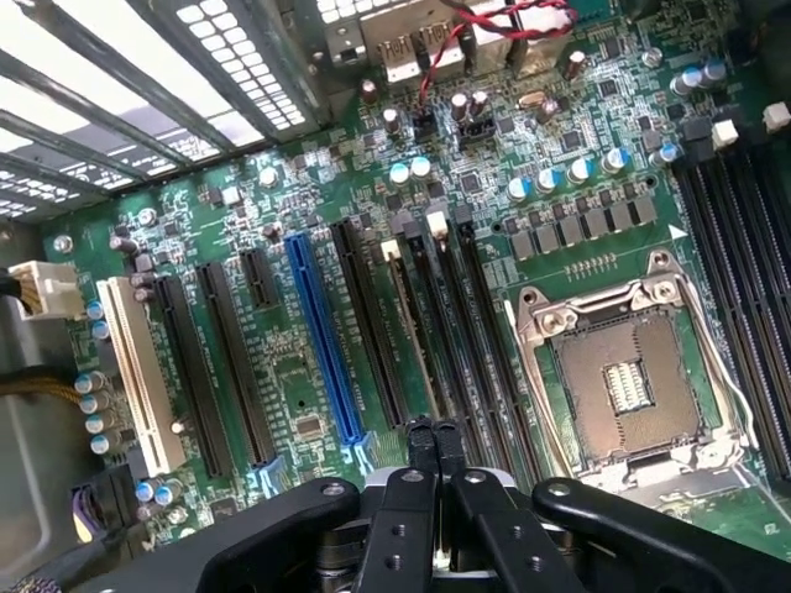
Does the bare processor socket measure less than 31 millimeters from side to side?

no

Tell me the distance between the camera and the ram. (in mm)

Looks like 206 millimeters.

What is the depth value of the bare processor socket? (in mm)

The bare processor socket sits about 202 millimeters away.

